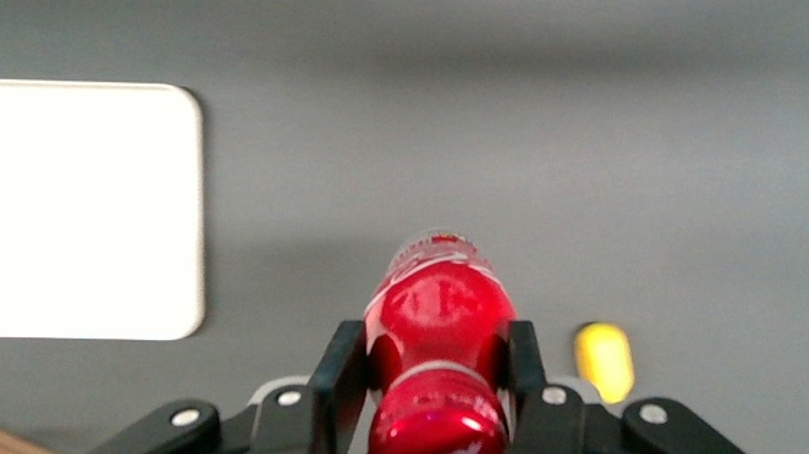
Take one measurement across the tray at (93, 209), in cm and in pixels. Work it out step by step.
Physical size: about 26.8 cm
Edges: (100, 82), (100, 339)
Size in the image = 339 - 82 = 257 px
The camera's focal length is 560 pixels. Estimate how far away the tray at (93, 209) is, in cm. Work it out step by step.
Distance from the camera = focal length * physical size / size in the image = 560 * 26.8 / 257 = 58.4 cm
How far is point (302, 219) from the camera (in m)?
0.577
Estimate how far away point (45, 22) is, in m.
0.555
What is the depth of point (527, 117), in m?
0.578
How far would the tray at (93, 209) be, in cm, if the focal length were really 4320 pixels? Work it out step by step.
Distance from the camera = focal length * physical size / size in the image = 4320 * 26.8 / 257 = 450.5 cm
